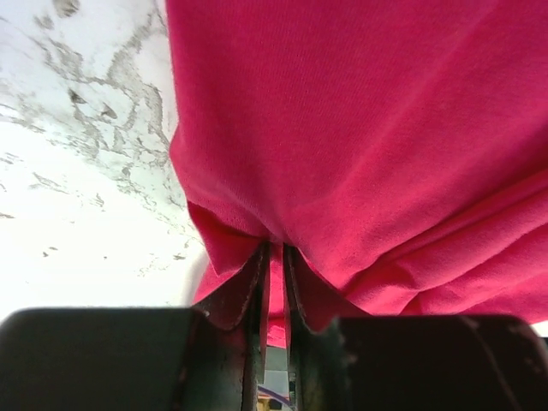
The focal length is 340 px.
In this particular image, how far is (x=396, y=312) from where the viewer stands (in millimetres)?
171

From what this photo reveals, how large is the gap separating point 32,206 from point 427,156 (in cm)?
15.9

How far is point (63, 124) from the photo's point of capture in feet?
0.335

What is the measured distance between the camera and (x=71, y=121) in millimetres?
100

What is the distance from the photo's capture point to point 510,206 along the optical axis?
105mm

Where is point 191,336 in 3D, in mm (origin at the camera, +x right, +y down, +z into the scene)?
(-10, 15, 39)

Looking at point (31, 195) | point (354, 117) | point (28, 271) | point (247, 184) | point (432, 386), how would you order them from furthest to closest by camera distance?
point (28, 271)
point (31, 195)
point (247, 184)
point (354, 117)
point (432, 386)

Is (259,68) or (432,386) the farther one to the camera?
(259,68)

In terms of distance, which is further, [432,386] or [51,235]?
[51,235]

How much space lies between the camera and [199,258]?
176mm

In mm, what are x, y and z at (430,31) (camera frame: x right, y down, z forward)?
(31, -36, 68)

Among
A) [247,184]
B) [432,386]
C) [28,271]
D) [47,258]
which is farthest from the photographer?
[28,271]

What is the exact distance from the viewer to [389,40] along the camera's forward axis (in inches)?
2.77

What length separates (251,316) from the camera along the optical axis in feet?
0.294

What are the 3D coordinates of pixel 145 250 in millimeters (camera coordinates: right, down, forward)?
(-69, 23, 174)

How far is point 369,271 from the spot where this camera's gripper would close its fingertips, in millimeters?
43

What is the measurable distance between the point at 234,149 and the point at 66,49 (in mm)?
48

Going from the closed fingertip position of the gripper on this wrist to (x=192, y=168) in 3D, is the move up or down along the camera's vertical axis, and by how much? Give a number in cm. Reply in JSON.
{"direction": "up", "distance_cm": 3.1}

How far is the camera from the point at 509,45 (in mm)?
70

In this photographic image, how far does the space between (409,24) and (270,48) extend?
29 mm

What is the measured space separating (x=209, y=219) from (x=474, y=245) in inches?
3.85

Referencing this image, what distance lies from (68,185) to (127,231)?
36 millimetres

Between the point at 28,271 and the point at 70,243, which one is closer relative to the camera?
the point at 70,243

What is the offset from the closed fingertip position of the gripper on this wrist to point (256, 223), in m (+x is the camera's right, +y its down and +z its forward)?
(-0.007, -0.012, -0.019)

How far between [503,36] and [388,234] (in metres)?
0.075

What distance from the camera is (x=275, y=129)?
0.093m

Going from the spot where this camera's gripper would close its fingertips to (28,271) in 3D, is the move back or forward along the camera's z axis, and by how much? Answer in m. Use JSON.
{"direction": "forward", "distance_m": 0.068}
